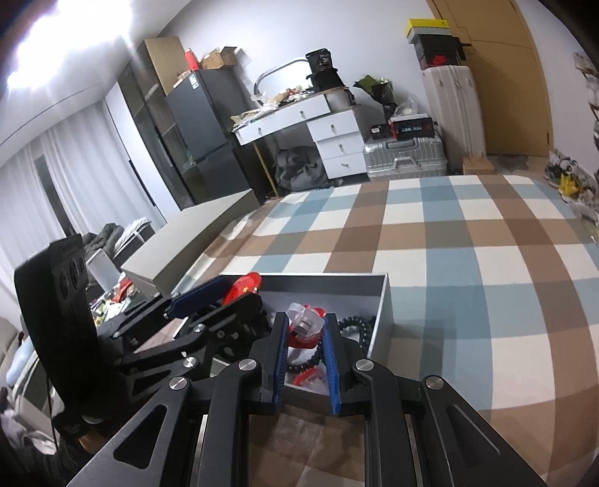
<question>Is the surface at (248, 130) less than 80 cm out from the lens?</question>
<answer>Nope.</answer>
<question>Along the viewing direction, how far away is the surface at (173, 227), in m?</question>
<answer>Roughly 0.640 m.</answer>
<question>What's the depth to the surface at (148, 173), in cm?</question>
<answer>Roughly 227.0 cm.</answer>
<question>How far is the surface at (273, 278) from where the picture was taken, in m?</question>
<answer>Roughly 0.217 m.</answer>
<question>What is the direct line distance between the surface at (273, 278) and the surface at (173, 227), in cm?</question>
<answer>Roughly 58.9 cm.</answer>
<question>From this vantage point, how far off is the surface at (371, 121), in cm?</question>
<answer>Roughly 156.8 cm.</answer>
